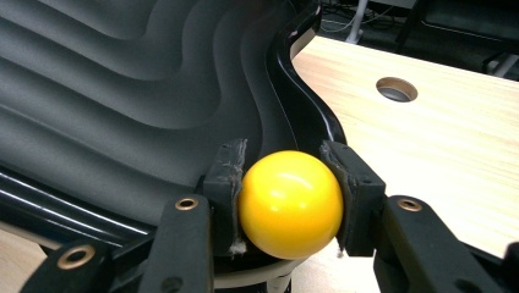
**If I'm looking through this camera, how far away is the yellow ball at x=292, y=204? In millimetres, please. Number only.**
75

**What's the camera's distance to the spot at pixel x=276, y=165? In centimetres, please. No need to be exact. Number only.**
8

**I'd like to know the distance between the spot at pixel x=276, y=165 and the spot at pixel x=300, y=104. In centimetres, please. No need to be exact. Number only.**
6

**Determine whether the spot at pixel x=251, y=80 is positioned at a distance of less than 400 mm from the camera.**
Yes.

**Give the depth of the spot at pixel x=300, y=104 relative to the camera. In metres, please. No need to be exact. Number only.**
0.14

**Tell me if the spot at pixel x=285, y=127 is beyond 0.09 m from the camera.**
Yes.

